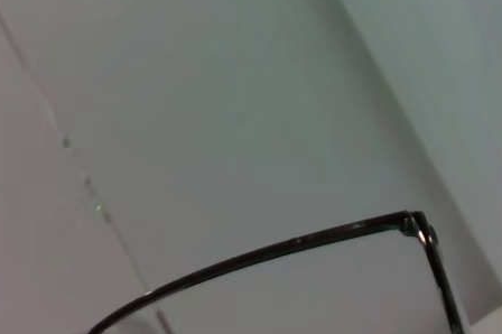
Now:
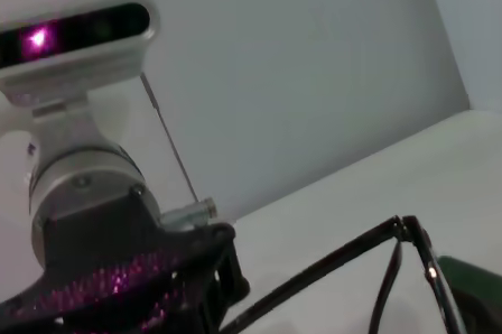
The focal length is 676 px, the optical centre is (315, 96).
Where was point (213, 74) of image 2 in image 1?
[238, 314]
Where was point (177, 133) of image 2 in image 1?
out of view
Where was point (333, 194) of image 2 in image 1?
out of view
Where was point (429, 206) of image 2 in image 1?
out of view
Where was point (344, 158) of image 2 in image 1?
out of view
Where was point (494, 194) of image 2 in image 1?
out of view
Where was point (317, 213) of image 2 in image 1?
out of view
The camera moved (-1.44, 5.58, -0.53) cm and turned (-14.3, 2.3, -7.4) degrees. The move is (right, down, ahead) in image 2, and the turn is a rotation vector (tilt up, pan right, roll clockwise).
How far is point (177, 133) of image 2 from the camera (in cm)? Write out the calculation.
Same point in image 1: out of view, so can't triangulate
Depth by eye ≈ 73.7 cm
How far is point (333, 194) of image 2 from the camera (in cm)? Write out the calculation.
Same point in image 1: out of view, so can't triangulate
Depth by eye ≈ 76.2 cm
